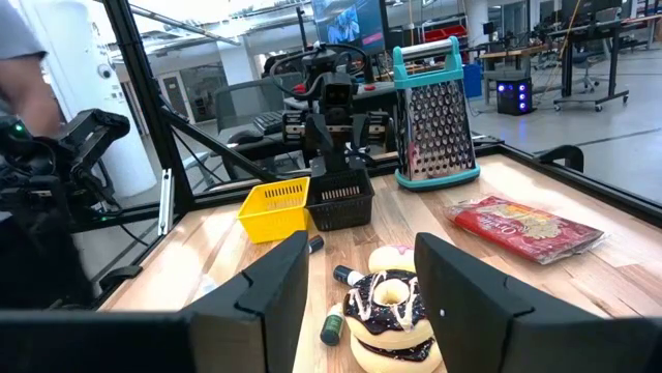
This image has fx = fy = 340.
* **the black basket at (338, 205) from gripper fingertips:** 41.9cm
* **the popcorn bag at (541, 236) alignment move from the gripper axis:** right 23.5cm; down 13.7cm
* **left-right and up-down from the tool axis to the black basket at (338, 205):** left 0.1cm; down 15.6cm
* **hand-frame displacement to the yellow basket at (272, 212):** left 10.3cm; down 16.3cm; forward 37.9cm
